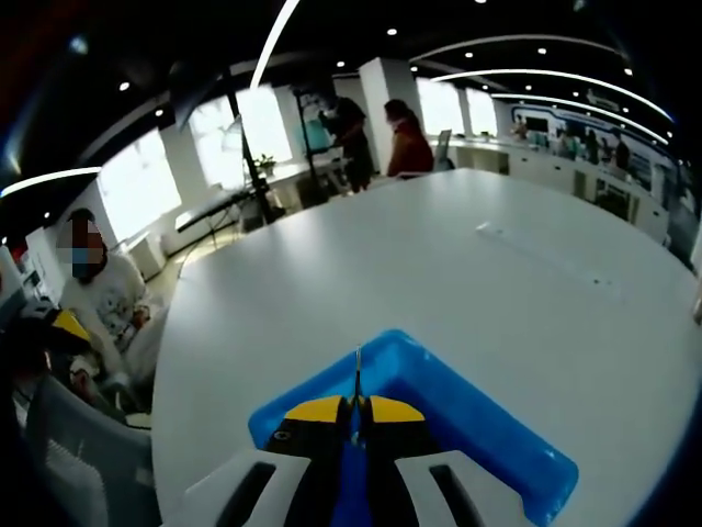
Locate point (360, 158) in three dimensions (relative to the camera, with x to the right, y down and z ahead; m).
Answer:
(0.074, -1.338, 2.253)

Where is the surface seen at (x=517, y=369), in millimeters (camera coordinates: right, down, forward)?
(146, 77, 159)

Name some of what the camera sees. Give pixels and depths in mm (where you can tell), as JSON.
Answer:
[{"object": "tweezers", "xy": [357, 379]}, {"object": "container", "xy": [461, 422], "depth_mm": 126}]

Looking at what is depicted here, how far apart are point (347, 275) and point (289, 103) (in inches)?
174.56

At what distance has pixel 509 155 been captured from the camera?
1800 mm

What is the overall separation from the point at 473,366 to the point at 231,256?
0.526 m

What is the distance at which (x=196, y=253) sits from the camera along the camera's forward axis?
3231 mm

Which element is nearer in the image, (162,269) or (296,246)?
(296,246)

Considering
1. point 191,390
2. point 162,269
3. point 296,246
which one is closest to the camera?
point 191,390

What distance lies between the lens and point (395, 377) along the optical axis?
171 millimetres

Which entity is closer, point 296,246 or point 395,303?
point 395,303

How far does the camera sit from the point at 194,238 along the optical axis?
12.030ft

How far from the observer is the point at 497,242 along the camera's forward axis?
0.336m

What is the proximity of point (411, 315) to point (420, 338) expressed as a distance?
0.034 m

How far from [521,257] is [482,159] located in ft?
10.378

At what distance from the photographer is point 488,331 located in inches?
7.99

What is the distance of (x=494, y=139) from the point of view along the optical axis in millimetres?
3506

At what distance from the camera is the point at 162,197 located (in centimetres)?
301.0
